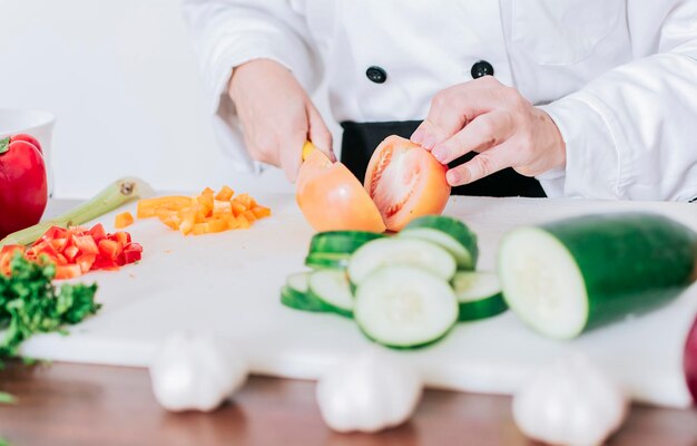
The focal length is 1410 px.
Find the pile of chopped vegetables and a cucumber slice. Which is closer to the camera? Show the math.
Pile of chopped vegetables: at (204, 211), depth: about 110.9 cm
Cucumber slice: at (401, 258), depth: about 86.5 cm
Comparison: 86.5 < 110.9
Closer to the camera: cucumber slice
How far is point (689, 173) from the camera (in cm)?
116.4
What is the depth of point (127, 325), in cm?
90.4
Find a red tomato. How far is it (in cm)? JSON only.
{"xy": [405, 182], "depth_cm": 106.2}
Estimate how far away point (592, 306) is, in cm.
82.4
